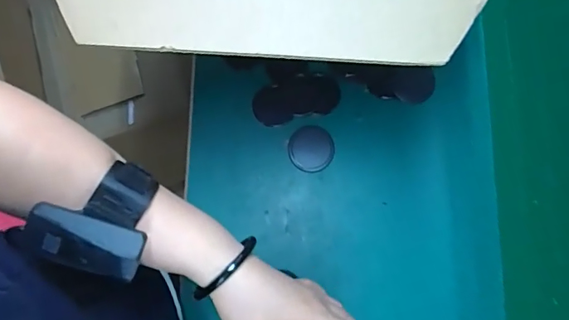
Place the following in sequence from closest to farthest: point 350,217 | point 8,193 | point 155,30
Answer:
point 8,193 < point 155,30 < point 350,217

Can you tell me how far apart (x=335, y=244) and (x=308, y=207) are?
51 millimetres

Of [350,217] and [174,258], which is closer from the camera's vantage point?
[174,258]

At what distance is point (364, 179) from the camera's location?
0.532 meters

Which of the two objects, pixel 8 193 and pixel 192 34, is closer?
pixel 8 193

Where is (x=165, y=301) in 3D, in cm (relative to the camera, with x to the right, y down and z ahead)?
(-10.2, 12.1, 39.9)

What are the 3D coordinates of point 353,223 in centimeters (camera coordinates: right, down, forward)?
(7.8, 7.1, 52.2)

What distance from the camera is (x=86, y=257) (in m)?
0.275

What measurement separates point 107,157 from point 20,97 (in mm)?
67

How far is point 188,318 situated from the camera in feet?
1.572

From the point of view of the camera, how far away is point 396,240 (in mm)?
524

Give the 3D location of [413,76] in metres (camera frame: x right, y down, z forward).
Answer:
(0.151, -0.097, 0.544)

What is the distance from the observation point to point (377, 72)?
54.6 cm

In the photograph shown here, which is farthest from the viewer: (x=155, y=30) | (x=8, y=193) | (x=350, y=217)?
(x=350, y=217)

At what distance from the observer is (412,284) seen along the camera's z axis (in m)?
0.521

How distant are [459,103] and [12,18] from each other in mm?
1131

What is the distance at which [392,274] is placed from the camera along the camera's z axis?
0.522 metres

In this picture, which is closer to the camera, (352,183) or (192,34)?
(192,34)

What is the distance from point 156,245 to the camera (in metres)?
0.317

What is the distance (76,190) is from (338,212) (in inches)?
11.62

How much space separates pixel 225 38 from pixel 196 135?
0.202 metres

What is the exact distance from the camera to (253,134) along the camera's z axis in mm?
532

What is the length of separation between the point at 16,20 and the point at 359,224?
109.5 cm
